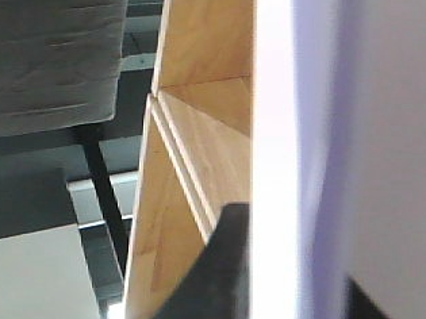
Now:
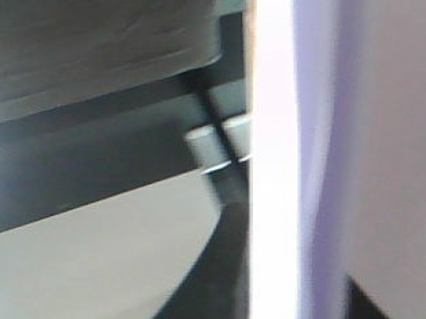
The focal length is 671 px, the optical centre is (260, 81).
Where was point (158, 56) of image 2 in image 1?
[53, 106]
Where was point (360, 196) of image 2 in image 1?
hidden
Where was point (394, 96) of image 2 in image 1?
hidden
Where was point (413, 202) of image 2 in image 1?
hidden
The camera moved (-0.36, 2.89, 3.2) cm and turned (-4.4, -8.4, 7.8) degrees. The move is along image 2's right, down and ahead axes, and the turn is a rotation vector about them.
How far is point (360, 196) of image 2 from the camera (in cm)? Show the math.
Same point in image 1: hidden, so can't triangulate
Depth ≈ 31.2 cm
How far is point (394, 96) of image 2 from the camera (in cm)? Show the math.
Same point in image 1: hidden, so can't triangulate
Depth ≈ 29.4 cm
